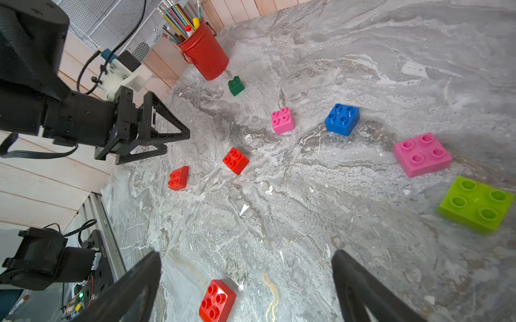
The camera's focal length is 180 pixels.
1. Which has less clearance from the photo's top edge, the dark green brick @ (236,85) or the red brick @ (217,300)?
the dark green brick
2. Sweeping your gaze up the frame from its lower edge, which would you notice first, the red brick @ (217,300) or the dark green brick @ (236,85)?
the red brick
